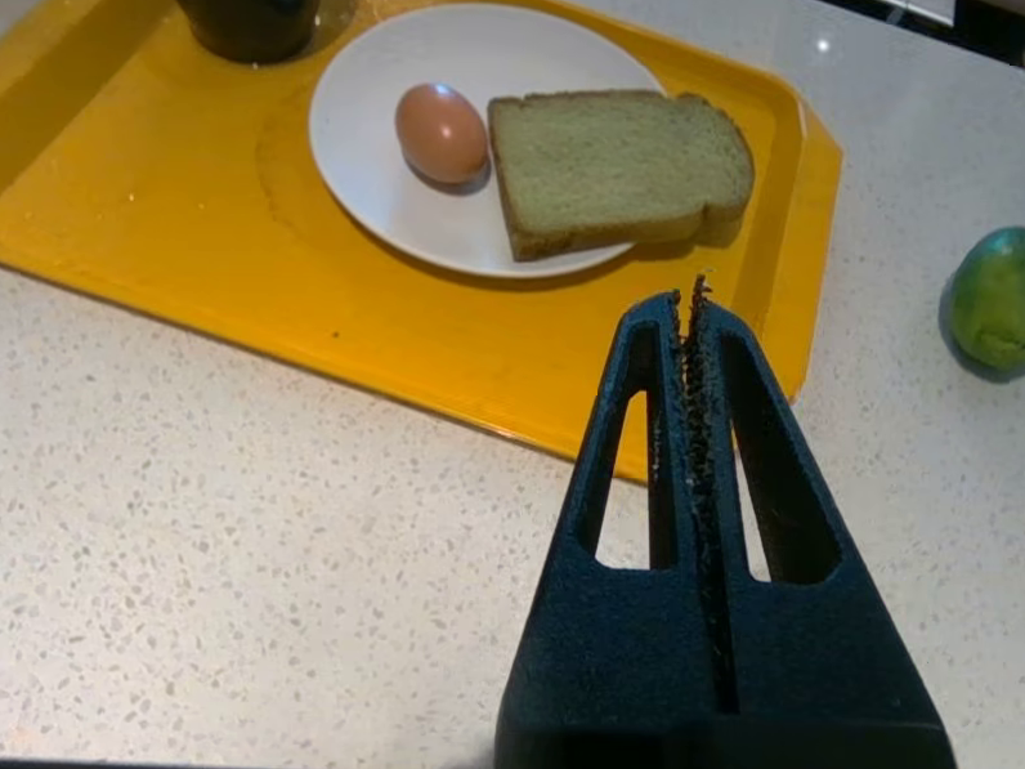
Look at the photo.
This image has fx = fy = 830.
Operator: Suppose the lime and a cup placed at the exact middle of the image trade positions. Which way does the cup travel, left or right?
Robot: right
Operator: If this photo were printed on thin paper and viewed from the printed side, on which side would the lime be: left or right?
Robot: right
